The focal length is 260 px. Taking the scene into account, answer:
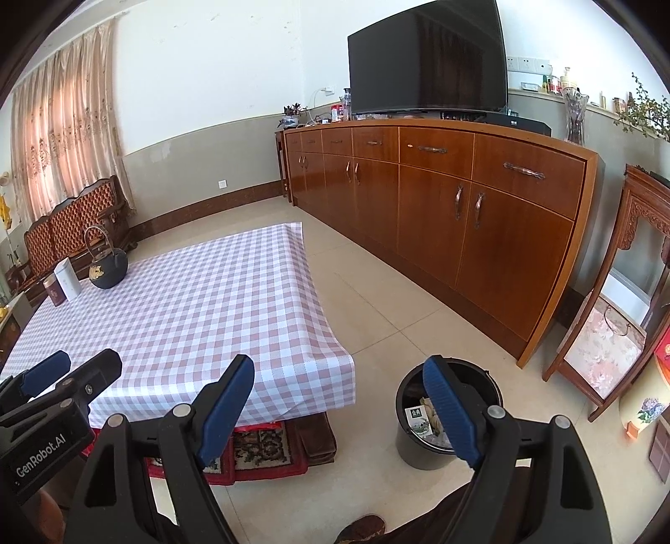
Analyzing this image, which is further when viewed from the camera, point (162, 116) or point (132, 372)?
point (162, 116)

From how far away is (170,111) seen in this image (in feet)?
5.703

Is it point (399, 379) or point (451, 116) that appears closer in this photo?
point (399, 379)

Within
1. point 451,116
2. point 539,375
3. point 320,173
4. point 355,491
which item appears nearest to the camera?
point 355,491

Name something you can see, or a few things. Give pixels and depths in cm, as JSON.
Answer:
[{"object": "round black plastic bin", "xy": [494, 386], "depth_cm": 46.7}]

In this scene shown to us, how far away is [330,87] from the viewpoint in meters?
1.840

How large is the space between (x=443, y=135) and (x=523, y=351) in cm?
83.0

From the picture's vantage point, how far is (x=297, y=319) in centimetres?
38.7

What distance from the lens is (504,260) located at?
2.372ft

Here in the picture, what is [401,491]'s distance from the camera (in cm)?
49.0

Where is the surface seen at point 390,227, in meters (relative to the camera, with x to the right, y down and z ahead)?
(0.260, -0.305, 1.239)

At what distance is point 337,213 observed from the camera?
1.693m

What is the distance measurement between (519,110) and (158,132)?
2.938 metres

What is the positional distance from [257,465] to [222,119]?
2885mm

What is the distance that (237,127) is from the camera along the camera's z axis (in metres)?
2.181

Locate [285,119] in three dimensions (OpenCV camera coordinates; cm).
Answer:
(-53.7, -173.6, 218.7)

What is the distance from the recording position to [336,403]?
37.3 cm

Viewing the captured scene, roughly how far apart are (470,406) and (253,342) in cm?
32.6
